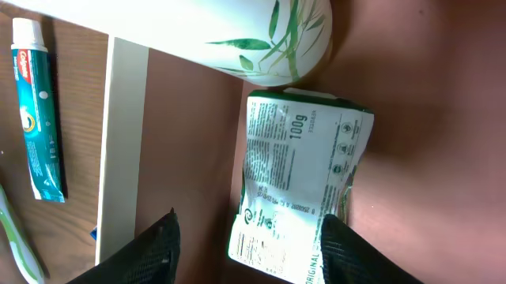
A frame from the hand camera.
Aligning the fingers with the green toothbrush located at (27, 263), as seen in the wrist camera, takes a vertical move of 0.13 m down.
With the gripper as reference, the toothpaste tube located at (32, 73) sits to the left.
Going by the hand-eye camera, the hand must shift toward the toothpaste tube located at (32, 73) up.
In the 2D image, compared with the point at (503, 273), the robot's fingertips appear higher.
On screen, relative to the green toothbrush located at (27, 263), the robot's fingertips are higher.
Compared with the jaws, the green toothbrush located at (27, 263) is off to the left.
